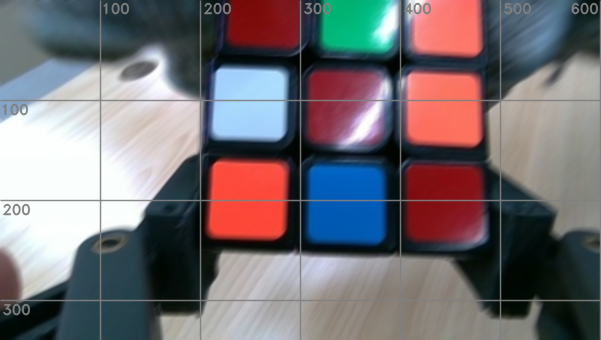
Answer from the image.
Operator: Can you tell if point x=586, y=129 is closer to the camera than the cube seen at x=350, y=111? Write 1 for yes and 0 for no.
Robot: 0
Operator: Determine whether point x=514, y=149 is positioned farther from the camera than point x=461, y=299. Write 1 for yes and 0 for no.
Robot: 1
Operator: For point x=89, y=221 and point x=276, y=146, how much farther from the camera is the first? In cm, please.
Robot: About 19.1 cm.
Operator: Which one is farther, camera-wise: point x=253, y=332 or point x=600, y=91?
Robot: Point x=600, y=91.
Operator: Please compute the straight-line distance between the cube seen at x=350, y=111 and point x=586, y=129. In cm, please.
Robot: About 27.4 cm.
